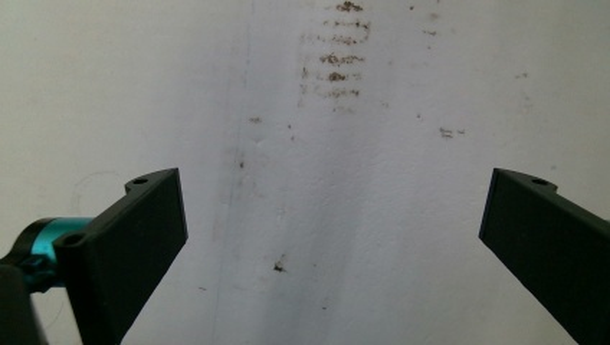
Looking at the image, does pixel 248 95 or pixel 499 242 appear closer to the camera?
pixel 499 242

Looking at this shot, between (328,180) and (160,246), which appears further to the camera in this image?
(328,180)

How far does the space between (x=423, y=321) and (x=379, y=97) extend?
0.157 meters

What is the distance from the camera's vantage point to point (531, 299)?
0.210 metres

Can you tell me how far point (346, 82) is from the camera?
0.205 m

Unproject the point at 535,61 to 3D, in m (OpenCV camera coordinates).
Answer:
(0.147, -0.071, 0.197)

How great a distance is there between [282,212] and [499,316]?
0.543ft

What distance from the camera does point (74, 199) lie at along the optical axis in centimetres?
22.4

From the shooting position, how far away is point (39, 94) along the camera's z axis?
0.721 ft

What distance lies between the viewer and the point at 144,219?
7.7 cm

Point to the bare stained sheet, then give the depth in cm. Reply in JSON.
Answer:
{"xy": [331, 178], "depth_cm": 21.1}

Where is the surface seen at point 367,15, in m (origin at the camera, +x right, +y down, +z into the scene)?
(0.040, -0.102, 0.201)

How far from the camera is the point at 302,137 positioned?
0.689ft

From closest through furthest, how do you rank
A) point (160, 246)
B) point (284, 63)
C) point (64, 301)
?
point (160, 246) → point (284, 63) → point (64, 301)

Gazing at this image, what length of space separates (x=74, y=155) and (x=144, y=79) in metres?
0.076

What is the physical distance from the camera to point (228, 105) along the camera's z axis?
21.2 cm

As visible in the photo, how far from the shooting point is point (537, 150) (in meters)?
0.201

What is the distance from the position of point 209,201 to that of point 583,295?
0.198 m
